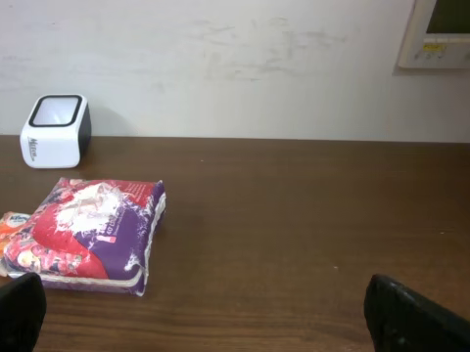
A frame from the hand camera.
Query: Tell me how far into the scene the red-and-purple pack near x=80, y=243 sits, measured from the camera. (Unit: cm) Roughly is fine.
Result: 27
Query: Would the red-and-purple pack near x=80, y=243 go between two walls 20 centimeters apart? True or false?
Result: True.
